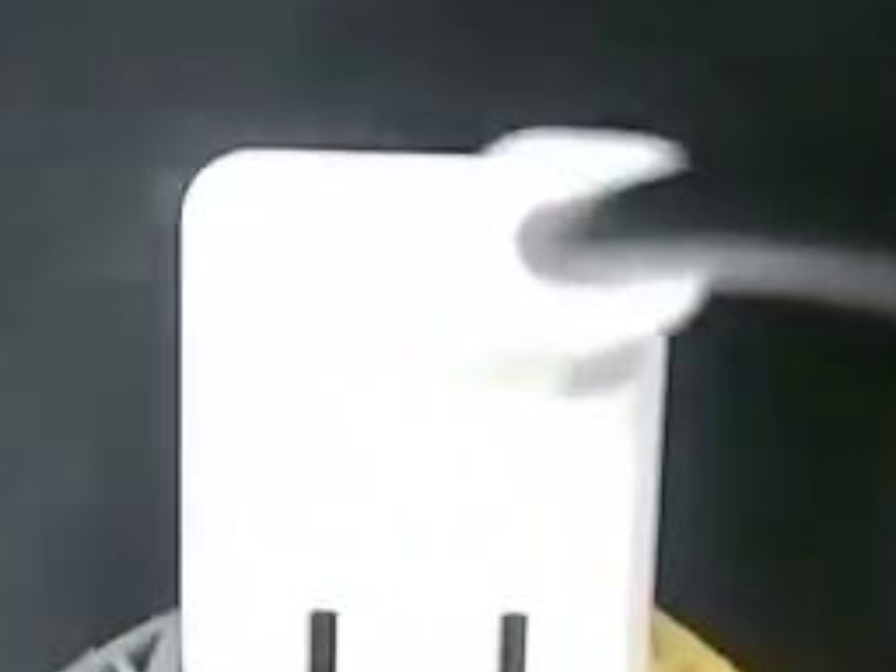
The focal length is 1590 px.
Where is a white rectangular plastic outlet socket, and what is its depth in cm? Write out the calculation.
Position in the image: (411, 449)
Opposite edges: (180, 537), (652, 537)
Size in pixels = 652 - 180 = 472 px
Real size ≈ 3.3 cm
Depth = focal length * real size / size in pixels = 1590 * 3.3 / 472 = 11.1 cm
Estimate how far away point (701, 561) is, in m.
0.132
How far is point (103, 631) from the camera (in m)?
0.141
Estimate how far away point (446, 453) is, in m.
0.107
